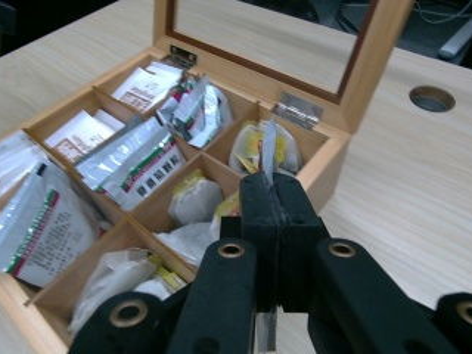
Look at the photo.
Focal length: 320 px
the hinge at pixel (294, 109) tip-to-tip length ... 1.4 in
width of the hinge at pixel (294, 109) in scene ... 0.7 in
